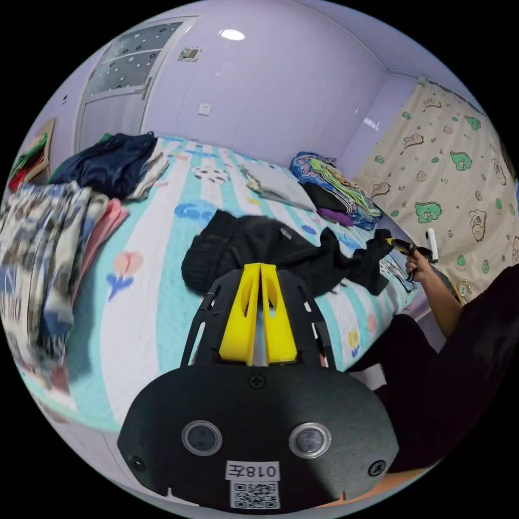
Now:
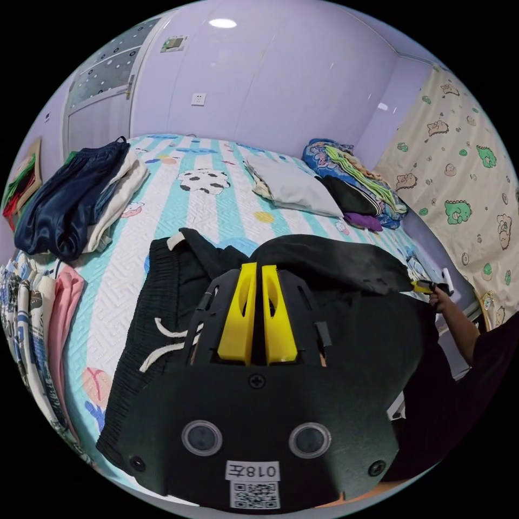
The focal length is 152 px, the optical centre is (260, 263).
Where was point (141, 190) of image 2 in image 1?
[164, 174]
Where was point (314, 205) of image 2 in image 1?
[292, 199]
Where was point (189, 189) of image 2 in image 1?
[200, 178]
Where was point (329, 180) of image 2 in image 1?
[309, 185]
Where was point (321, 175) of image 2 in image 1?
[303, 182]
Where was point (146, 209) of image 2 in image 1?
[171, 185]
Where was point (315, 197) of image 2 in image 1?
[294, 193]
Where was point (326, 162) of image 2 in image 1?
[309, 172]
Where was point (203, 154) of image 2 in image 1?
[206, 157]
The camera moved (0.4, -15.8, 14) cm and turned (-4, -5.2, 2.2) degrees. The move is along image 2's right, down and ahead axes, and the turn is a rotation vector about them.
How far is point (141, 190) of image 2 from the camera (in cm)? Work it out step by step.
In image 1: (164, 174)
Lens distortion: too large to triangulate
Depth by eye ~ 34.1 cm
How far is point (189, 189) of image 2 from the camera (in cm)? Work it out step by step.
In image 1: (200, 178)
Lens distortion: too large to triangulate
Depth by eye ~ 40.5 cm
